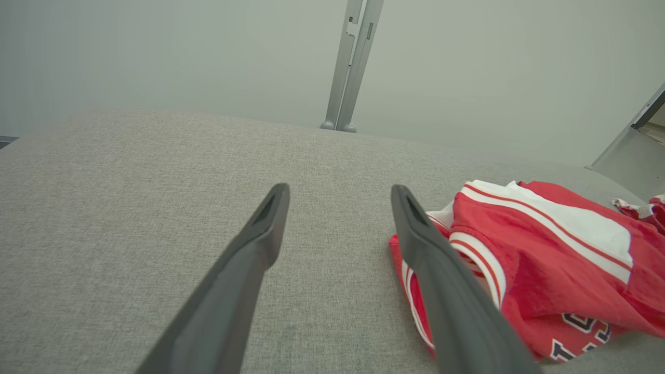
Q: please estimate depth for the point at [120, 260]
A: 183 mm
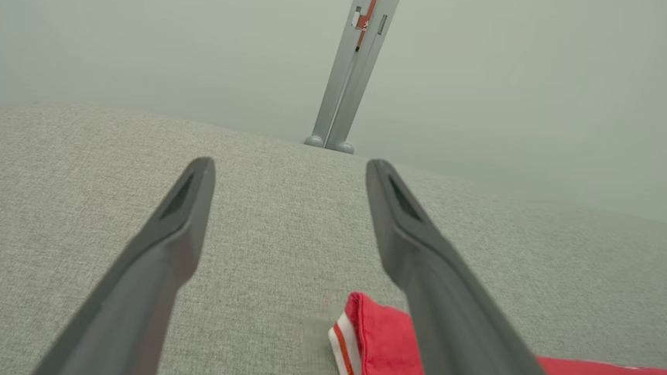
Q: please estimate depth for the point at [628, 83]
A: 799 mm
